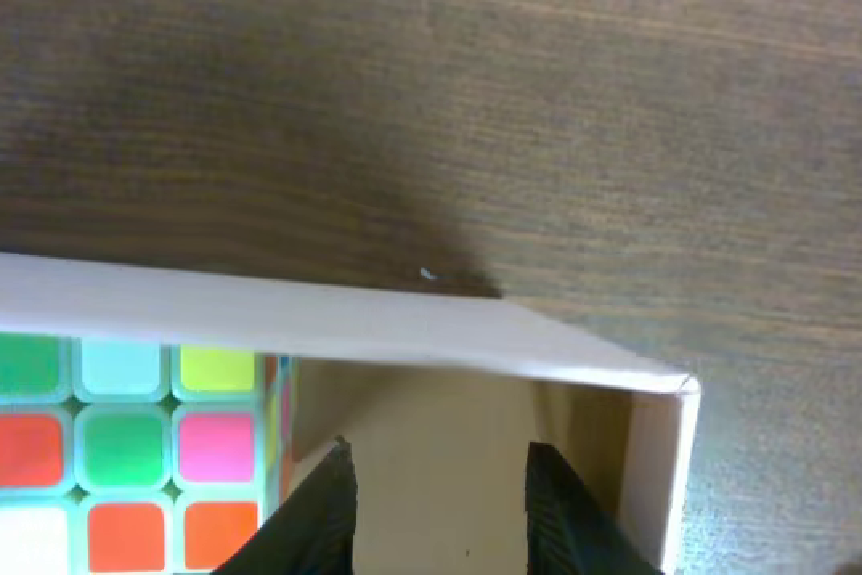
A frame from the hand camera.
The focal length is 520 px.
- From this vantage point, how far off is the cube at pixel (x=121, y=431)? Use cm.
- 10 centimetres.
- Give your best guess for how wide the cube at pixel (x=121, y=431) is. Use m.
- 0.02 metres.
